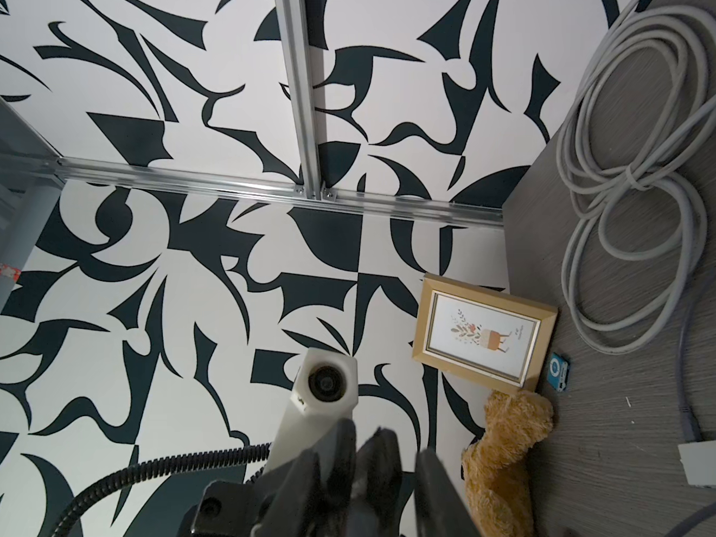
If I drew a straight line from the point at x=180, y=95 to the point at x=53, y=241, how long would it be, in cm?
39.4 cm
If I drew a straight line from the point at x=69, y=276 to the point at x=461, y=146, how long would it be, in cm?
75.2 cm
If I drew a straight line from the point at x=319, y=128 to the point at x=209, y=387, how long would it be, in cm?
45.7 cm
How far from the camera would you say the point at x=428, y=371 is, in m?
0.673 m
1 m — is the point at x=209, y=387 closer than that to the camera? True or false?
true
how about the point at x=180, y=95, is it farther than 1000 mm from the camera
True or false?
false
